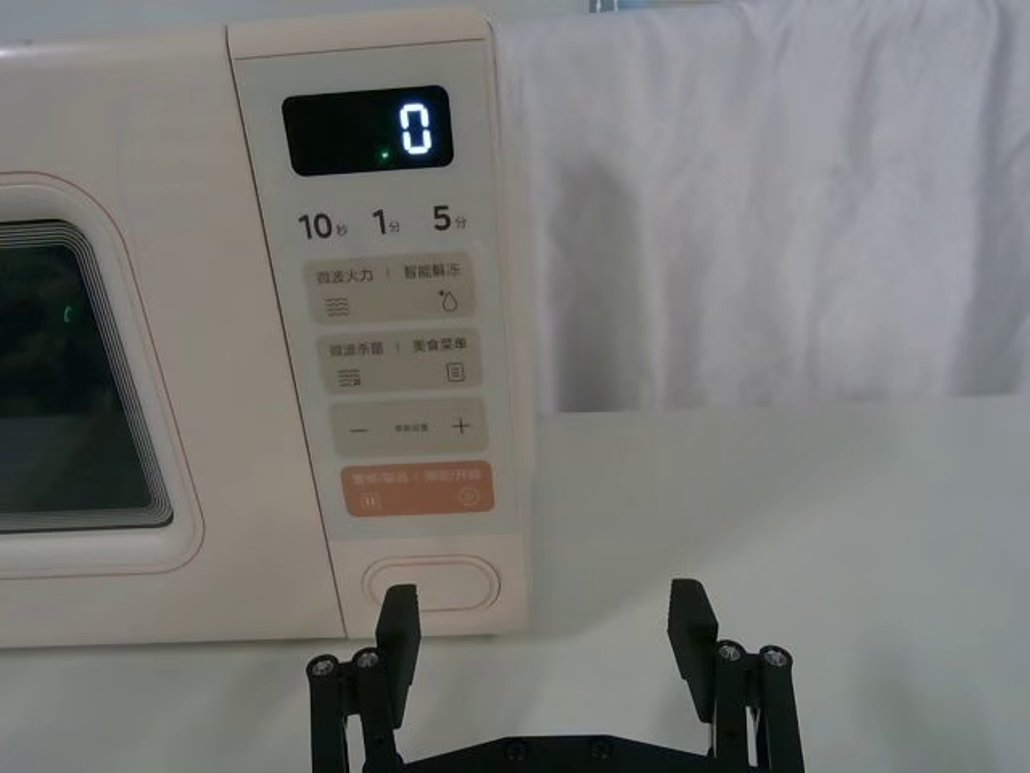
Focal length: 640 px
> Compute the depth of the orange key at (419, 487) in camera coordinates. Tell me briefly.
24.8 cm, roughly.
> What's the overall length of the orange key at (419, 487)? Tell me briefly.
About 5.9 cm.
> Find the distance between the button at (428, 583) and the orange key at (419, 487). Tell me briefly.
4.7 cm
